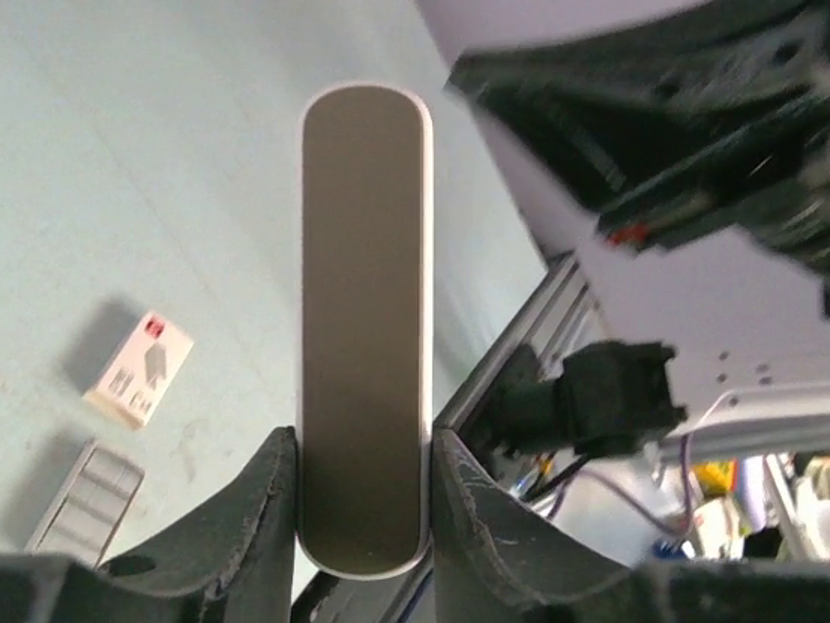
real length of the box at (x=128, y=391)?
(A) 30 mm (B) 181 mm (C) 100 mm (D) 55 mm
(D)
gripper aperture needed for the box at (x=128, y=391)?
(A) 30 mm (B) 16 mm
(A)
How far back from the lens is the box at (x=128, y=391)?
(A) 312 mm (B) 1438 mm (C) 670 mm
(A)
